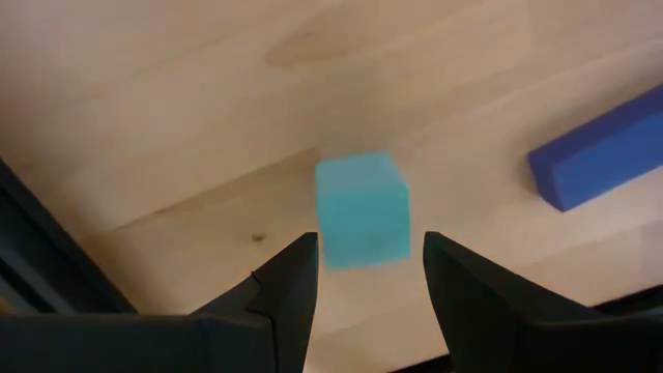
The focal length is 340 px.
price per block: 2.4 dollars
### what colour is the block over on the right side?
it's dark blue.

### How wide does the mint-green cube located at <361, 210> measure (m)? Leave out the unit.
0.03

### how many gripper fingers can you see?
two fingers

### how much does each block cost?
2.4 dollars

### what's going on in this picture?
a dark gripper is open over a wooden surface, with a small block between its fingers and another block off to the right.

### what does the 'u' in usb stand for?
universal

